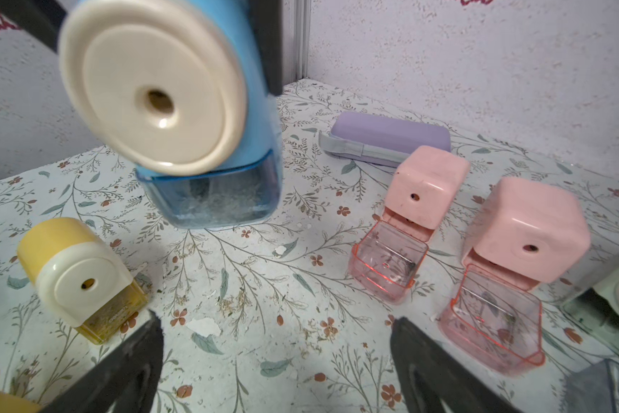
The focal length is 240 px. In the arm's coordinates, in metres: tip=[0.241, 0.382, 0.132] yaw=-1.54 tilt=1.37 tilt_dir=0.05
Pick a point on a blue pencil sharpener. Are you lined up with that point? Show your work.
Blue pencil sharpener: pixel (169, 101)
Spot straight below the gripper: below the picture
Error right in the picture ≈ -0.030 m
Error up in the picture ≈ 0.030 m
Picture right, in the arm's axes = (cos(yaw), sin(yaw)) = (cos(-1.54), sin(-1.54)) = (0.031, -1.000)
Picture up, in the arm's axes = (-sin(yaw), cos(yaw)) = (1.000, 0.031)
Move = error right × picture right + error up × picture up = -0.030 × (0.031, -1.000) + 0.030 × (1.000, 0.031) = (0.029, 0.031) m
New position = tip + move = (0.241, 0.382) + (0.029, 0.031) = (0.270, 0.413) m
Length of the move = √(0.029² + 0.031²) = 0.042 m
Lined up (within 0.02 m)? 0.042 ≥ 0.02, so no
